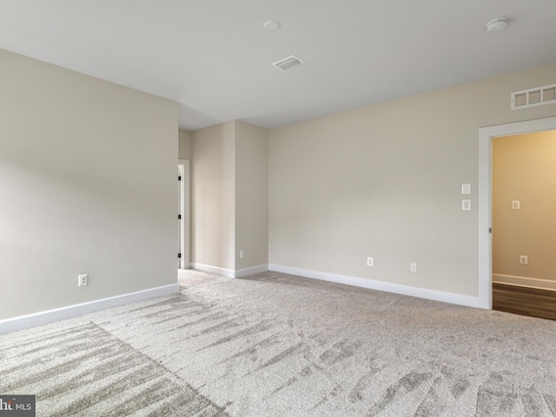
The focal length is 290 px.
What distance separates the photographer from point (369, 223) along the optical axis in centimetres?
429

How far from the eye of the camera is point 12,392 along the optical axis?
188cm

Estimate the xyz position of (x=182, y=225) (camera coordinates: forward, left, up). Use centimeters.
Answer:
(560, 181, -31)

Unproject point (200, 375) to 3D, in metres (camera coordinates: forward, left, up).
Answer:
(2.05, 0.54, -1.16)

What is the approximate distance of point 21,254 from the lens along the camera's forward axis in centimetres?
286

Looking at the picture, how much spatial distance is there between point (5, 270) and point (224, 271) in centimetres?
284

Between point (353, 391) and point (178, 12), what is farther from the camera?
point (178, 12)

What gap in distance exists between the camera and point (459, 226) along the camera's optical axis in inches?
139

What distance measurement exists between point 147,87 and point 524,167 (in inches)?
214

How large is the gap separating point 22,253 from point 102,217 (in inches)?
30.2

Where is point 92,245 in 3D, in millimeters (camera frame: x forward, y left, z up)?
(3321, 2080, -416)

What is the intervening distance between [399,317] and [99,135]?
12.7 feet

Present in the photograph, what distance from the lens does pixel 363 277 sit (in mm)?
4344

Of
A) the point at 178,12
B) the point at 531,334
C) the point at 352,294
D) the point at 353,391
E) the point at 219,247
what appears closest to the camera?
the point at 353,391

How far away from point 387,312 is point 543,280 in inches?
113

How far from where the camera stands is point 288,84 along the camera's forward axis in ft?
11.6

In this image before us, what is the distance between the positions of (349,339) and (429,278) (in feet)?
5.80

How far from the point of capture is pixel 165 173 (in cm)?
399

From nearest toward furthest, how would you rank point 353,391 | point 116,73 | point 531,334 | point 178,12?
point 353,391
point 178,12
point 531,334
point 116,73

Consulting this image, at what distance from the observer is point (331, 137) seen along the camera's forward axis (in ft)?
15.4

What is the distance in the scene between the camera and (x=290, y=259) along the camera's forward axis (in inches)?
205

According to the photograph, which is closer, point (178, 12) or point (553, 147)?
point (178, 12)

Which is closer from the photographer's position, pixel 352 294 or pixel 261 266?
pixel 352 294
